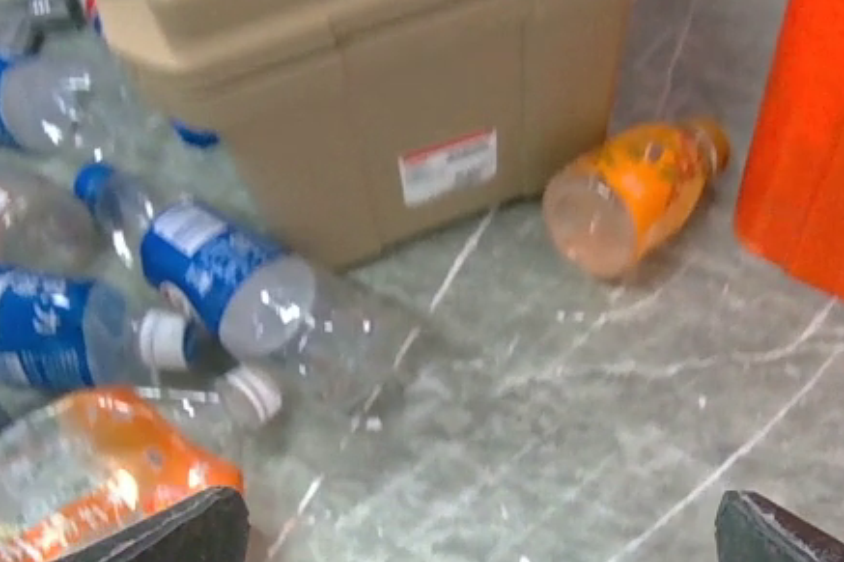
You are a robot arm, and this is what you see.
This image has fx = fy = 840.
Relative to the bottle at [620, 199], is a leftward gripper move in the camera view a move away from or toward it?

away from

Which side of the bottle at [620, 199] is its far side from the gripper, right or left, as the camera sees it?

right

